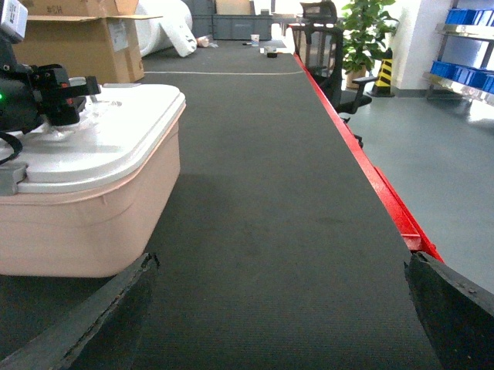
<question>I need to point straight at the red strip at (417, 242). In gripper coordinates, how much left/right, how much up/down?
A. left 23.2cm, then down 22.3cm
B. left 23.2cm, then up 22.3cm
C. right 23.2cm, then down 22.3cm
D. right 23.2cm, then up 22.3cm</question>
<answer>C. right 23.2cm, then down 22.3cm</answer>
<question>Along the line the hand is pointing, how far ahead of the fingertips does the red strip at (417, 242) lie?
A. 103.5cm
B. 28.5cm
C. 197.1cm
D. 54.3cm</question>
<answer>B. 28.5cm</answer>
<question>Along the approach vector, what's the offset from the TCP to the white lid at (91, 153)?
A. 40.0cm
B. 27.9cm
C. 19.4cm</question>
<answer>C. 19.4cm</answer>
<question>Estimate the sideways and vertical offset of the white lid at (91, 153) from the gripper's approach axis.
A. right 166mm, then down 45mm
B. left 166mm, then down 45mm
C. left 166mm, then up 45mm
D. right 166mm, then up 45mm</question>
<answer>B. left 166mm, then down 45mm</answer>
